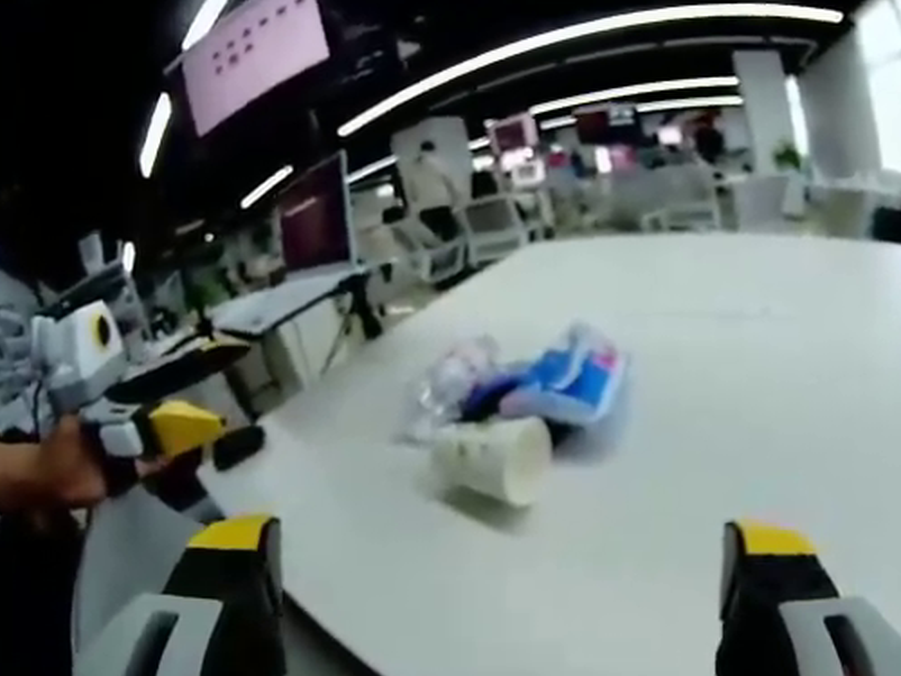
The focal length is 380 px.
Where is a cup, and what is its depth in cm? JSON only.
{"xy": [496, 458], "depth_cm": 27.5}
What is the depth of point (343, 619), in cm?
22.1
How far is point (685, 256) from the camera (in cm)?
80.3
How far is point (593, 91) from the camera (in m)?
4.692
